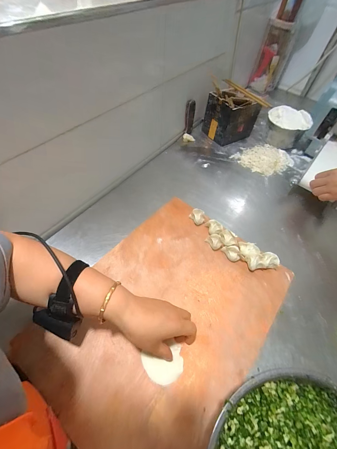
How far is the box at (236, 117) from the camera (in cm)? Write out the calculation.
Opposite edges: (238, 94), (216, 143)
Physical span ≈ 19.3 cm
Span in the image = sqrt((238 - 216)^2 + (143 - 94)^2) = 54 px
Focal length ≈ 210 px
Distance = focal length * physical span / span in the image = 210 * 19.3 / 54 = 75.1 cm
